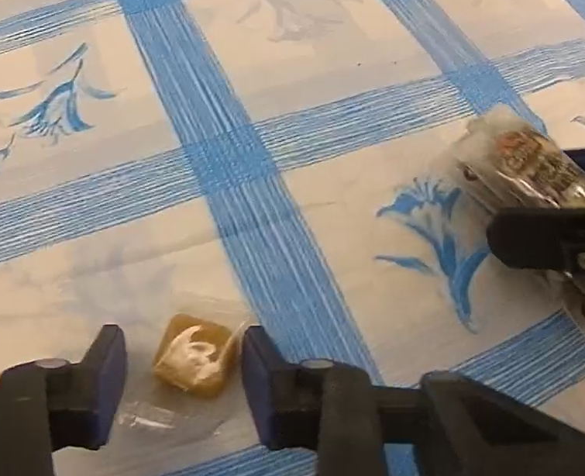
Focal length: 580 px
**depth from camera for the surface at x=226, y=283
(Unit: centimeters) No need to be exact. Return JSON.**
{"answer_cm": 19}

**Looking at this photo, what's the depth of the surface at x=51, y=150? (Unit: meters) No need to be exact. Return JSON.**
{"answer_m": 0.21}

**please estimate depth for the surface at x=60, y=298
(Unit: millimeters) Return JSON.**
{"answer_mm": 178}

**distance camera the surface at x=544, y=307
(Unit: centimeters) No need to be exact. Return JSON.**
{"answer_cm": 19}

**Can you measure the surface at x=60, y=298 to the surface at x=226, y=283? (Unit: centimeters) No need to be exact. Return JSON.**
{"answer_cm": 6}

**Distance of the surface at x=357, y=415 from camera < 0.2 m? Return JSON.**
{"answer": true}

